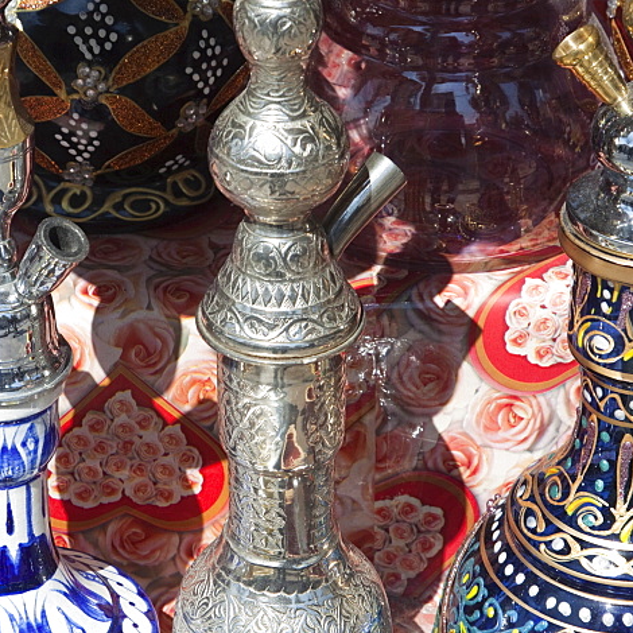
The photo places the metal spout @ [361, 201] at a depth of 113.3 centimetres.
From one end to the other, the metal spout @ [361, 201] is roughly 4.5 centimetres.
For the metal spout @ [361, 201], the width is 1.8 centimetres.
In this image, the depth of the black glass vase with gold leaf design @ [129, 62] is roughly 126.6 centimetres.
